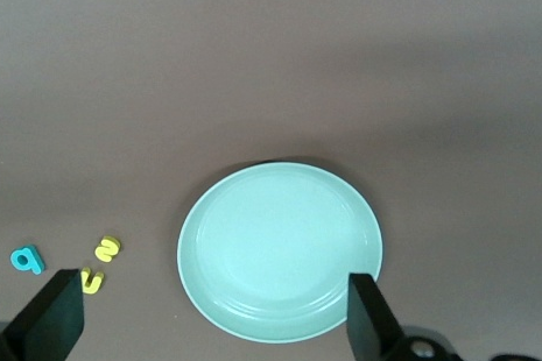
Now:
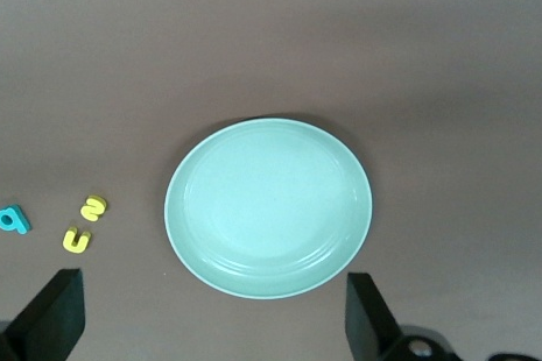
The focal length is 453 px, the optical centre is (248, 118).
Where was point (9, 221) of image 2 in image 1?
[25, 261]
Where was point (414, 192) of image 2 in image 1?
[424, 235]
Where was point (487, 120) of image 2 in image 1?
[495, 164]
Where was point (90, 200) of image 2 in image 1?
[104, 241]
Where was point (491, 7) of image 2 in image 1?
[494, 55]
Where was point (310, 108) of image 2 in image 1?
[320, 152]
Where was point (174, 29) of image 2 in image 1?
[189, 77]
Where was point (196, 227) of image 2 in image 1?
[208, 269]
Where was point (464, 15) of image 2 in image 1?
[468, 63]
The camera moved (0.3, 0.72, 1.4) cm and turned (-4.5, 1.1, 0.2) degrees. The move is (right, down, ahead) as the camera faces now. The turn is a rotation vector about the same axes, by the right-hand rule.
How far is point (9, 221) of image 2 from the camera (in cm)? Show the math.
In image 1: (25, 261)
Lens distortion: small
Corrected for the turn = (25, 261) rotated by (4.5, -1.1, -0.2) degrees = (19, 225)
Shift in x = 19 − 9 = 10 px
Pixels from centre = 19 − 248 = -229 px
Depth = (focal length × move right − pixels from centre × move ahead) / shift = (453 × 0.3 − (-229) × 1.4) / 10 = (135.9 − (-320.6)) / 10 = 456.5 / 10 = 45.6 cm
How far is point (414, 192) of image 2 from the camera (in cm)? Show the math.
In image 1: (424, 235)
Lens distortion: small
Corrected for the turn = (424, 235) rotated by (4.5, -1.1, -0.2) degrees = (412, 196)
Shift in y = 196 − 192 = 4 px, too small to triangulate
Estimated depth ≈ 45.5 cm
